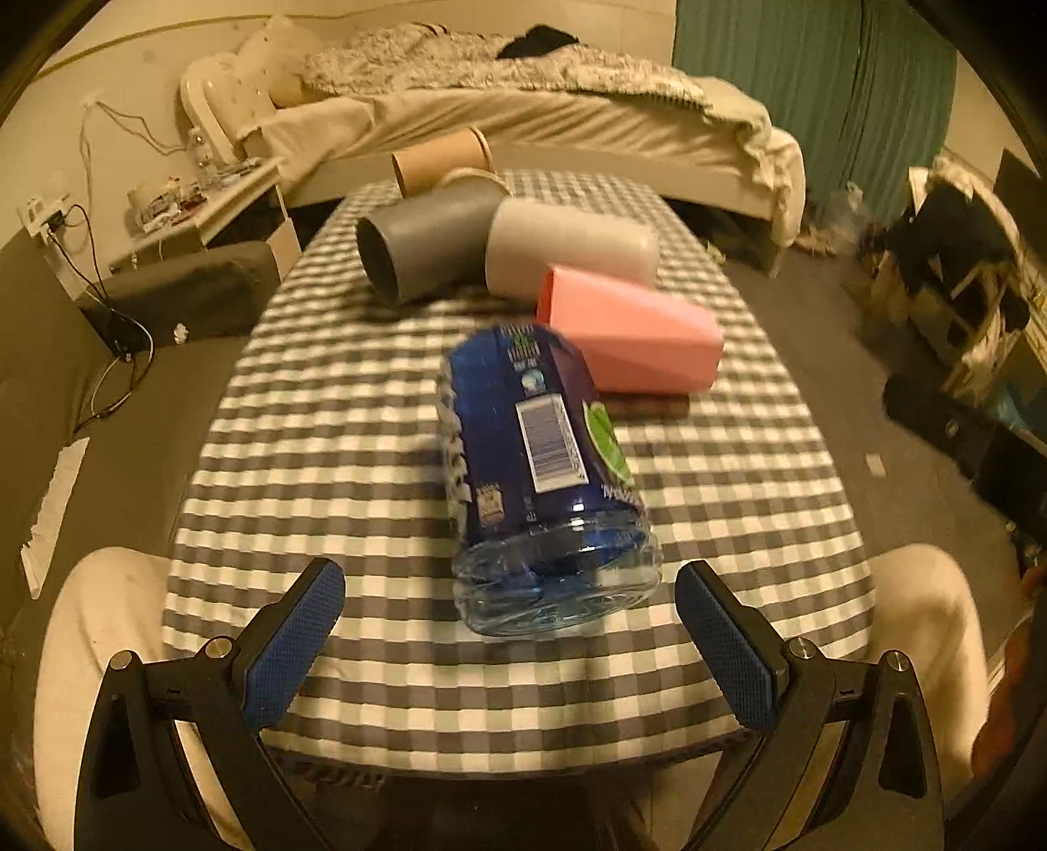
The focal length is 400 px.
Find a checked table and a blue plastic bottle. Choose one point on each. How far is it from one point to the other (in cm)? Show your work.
Checked table: pixel (341, 419), depth: about 21.1 cm
Blue plastic bottle: pixel (537, 472), depth: about 11.9 cm
Difference across the image: about 10.5 cm
Depth difference = 21.1 - 11.9 = 9.2 cm
Total distance = sqrt(difference across the image^2 + depth difference^2) = sqrt(10.5^2 + 9.2^2) = 14.0 cm
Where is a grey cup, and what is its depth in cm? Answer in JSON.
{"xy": [419, 245], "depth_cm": 22.7}
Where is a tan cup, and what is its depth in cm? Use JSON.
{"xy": [442, 160], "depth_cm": 31.2}
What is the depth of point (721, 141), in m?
0.878
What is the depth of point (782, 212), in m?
1.004
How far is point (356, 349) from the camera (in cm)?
24.3
